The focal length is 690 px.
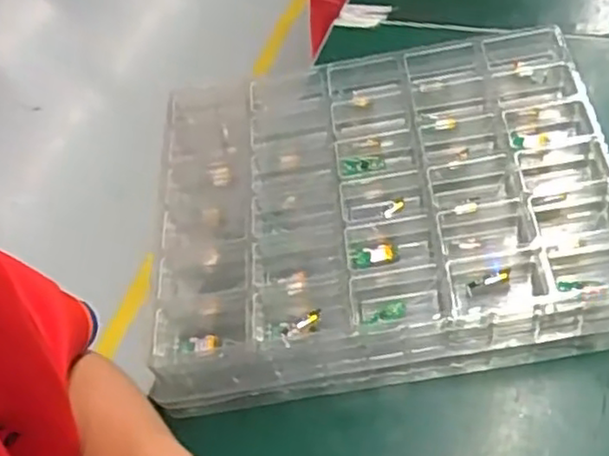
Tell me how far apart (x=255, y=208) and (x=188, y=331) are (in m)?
0.091

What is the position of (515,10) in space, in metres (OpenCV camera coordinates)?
(0.189, -0.194, 0.617)

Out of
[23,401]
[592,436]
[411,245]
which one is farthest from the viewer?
[411,245]

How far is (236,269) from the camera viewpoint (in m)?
0.457

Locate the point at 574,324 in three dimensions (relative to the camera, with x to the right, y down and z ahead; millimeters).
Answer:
(157, 55, 380)

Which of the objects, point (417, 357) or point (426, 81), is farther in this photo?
point (426, 81)

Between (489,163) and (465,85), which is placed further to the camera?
(465,85)

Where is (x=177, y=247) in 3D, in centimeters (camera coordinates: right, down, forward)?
(-8.3, 1.4, 47.6)

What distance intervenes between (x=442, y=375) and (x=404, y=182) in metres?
0.132

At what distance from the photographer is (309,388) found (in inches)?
15.85

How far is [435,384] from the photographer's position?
0.400m

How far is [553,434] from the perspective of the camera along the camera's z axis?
0.364m

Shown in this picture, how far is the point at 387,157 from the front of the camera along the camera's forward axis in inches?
18.77

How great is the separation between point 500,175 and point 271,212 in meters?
0.155

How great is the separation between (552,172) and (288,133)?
0.630 feet

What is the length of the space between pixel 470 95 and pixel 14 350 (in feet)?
1.122

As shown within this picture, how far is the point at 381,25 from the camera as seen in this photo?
627mm

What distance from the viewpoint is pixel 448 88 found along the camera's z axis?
0.498 metres

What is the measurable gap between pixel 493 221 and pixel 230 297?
0.556 ft

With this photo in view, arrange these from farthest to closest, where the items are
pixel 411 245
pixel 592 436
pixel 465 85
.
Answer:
pixel 465 85, pixel 411 245, pixel 592 436

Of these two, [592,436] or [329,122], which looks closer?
[592,436]

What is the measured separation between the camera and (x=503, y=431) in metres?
0.371

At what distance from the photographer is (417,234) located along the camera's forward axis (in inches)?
16.98
